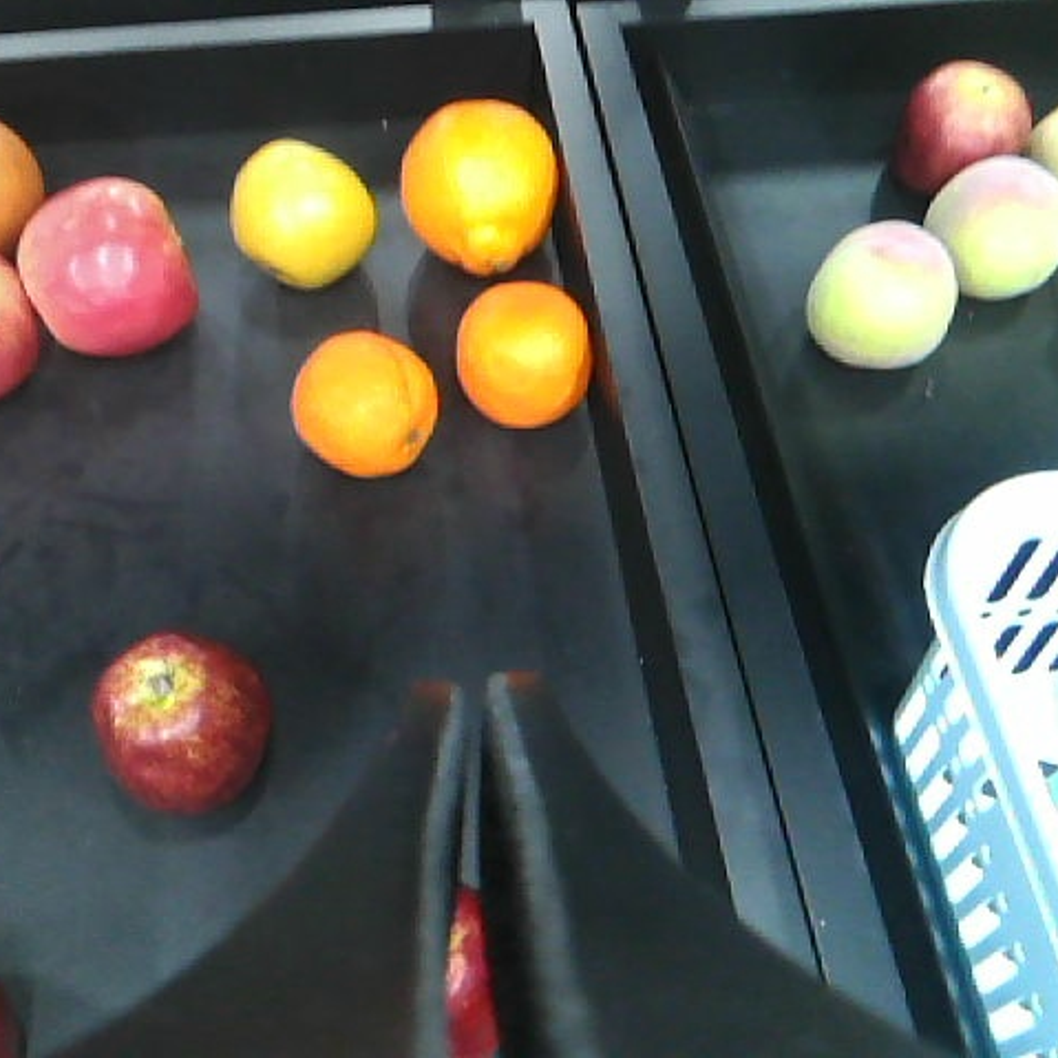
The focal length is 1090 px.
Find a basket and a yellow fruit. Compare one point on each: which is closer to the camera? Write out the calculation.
Basket: pixel (1052, 714), depth ≈ 50.1 cm
Yellow fruit: pixel (301, 206), depth ≈ 60.9 cm
Compare the depths: 50.1 < 60.9
Answer: basket
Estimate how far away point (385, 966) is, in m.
0.067
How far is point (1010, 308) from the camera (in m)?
0.654
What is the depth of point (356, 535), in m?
0.567
